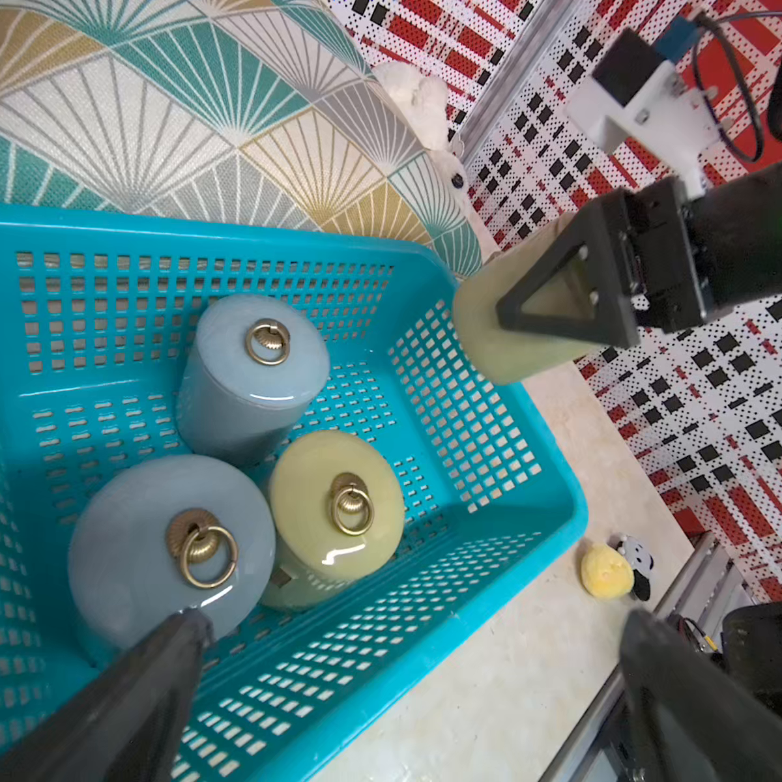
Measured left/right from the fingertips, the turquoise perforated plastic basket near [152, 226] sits 14.0 centimetres to the left.
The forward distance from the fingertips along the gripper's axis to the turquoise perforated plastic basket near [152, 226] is 19.2 centimetres.
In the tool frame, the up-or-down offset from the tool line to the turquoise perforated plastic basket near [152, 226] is 5.2 centimetres up.
